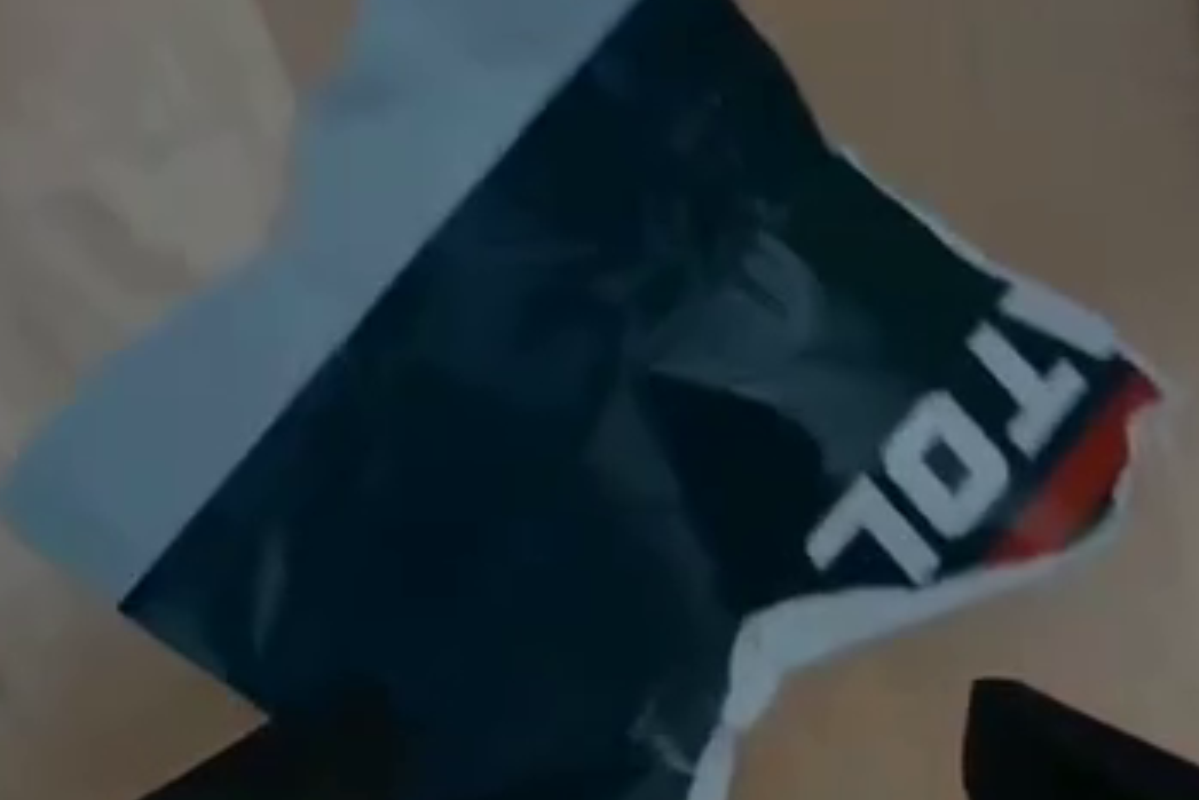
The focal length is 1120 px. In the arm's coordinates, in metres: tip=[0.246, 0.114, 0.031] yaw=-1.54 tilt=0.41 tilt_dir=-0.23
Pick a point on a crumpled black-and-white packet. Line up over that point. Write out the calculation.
Crumpled black-and-white packet: at (592, 530)
Going straight down, the gripper lands at: (616, 689)
Gap right in the image ≈ -0.003 m
Gap up in the image ≈ 0.020 m
Image right, in the arm's axes = (cos(yaw), sin(yaw)) = (cos(-1.54), sin(-1.54)) = (0.031, -1.000)
Image up, in the arm's axes = (-sin(yaw), cos(yaw)) = (1.000, 0.031)
Move = gap right × image right + gap up × image up = -0.003 × (0.031, -1.000) + 0.020 × (1.000, 0.031) = (0.020, 0.004) m
New position = tip + move = (0.246, 0.114) + (0.020, 0.004) = (0.266, 0.118) m
Distance to move = √(0.020² + 0.004²) = 0.02040 m
Lined up before the move (within 0.02 m)? 0.02040 ≥ 0.02, so no
